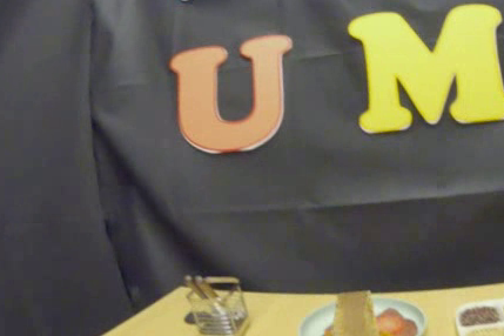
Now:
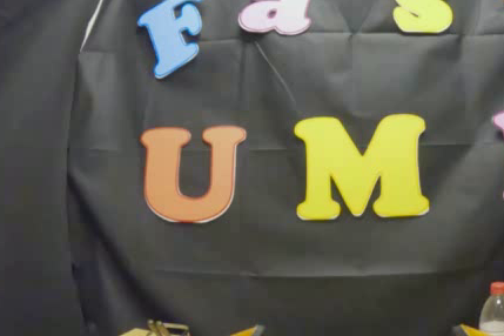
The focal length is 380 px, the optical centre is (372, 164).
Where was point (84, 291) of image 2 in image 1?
[121, 250]
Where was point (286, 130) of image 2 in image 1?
[338, 32]
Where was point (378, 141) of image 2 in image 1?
[449, 35]
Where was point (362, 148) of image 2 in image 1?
[431, 44]
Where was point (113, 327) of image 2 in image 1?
[157, 287]
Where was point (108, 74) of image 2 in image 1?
[127, 8]
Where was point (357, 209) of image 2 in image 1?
[432, 116]
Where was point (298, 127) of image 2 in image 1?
[353, 26]
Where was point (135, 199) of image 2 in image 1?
[170, 132]
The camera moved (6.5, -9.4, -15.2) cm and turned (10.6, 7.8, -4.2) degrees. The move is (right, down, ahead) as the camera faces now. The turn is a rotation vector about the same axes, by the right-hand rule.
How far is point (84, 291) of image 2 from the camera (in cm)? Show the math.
Match in image 1: (121, 250)
Lens distortion: too large to triangulate
Depth ~ 81.5 cm
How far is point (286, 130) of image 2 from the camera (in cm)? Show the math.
Match in image 1: (338, 32)
Lens distortion: too large to triangulate
Depth ~ 101.6 cm
